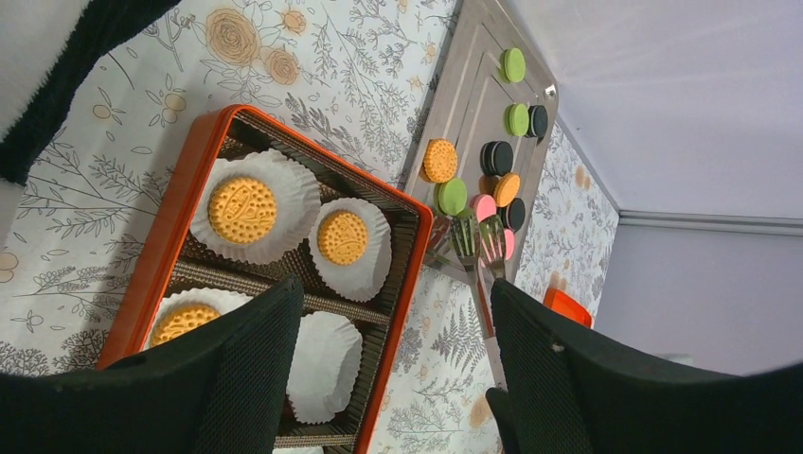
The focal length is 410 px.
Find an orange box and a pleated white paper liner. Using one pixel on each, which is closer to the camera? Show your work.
Orange box: pixel (176, 273), depth ≈ 23.6 cm
Pleated white paper liner: pixel (291, 182), depth ≈ 31.2 cm
Compare the depths: 23.6 < 31.2
Closer to the camera: orange box
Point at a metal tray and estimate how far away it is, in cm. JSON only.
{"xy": [475, 96], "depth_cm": 50.2}
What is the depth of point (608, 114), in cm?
65.9
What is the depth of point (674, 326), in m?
0.830
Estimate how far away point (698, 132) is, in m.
0.623
